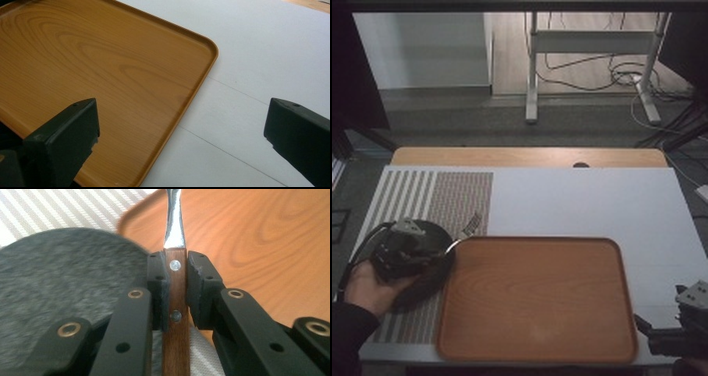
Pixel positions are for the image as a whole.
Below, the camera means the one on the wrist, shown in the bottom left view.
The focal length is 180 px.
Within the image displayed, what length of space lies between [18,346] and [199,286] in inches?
6.49

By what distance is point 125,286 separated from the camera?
0.17 meters

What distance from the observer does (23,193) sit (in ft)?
0.70

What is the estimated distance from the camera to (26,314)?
0.16 meters

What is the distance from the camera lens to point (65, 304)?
0.17m

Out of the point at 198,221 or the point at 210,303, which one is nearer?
the point at 210,303

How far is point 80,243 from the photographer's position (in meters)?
0.18

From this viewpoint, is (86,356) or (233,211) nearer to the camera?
(86,356)

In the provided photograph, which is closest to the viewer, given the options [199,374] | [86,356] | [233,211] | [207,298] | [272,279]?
[86,356]

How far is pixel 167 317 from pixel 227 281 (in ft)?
0.40

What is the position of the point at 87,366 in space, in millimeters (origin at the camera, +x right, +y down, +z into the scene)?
(-27, 29, 62)

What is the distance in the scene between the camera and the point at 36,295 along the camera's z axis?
16.5cm

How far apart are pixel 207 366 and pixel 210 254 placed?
114 millimetres

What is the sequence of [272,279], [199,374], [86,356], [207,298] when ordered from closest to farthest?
[86,356] < [207,298] < [199,374] < [272,279]

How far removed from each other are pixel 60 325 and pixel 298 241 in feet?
0.84

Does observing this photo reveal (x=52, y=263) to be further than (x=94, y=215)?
No

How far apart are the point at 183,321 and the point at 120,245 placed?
111 millimetres

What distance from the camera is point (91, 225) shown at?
207 mm

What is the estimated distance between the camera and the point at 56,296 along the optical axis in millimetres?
167

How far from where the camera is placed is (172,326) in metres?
0.10

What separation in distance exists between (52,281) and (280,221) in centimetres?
26.0

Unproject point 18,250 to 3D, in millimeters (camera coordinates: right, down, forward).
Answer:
(-138, -30, 170)

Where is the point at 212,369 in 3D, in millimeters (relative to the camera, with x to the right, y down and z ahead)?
(45, 82, 171)
